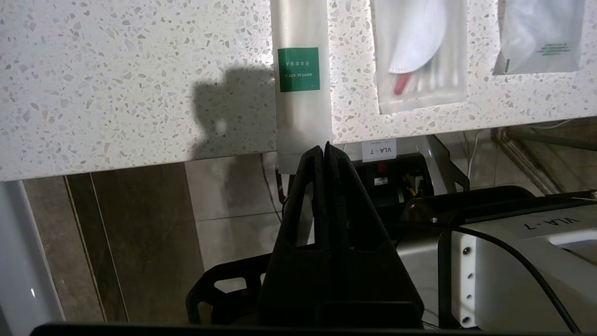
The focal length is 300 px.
Q: Work out how far the smaller packet seen at 541,37 is from the spot at pixel 179,120.
A: 259 millimetres.
Q: Determine the distance from the spot at pixel 176,84 to the spot at pixel 21,85.
A: 100 millimetres.
Q: Give the pixel coordinates of the green label.
A: 300,70
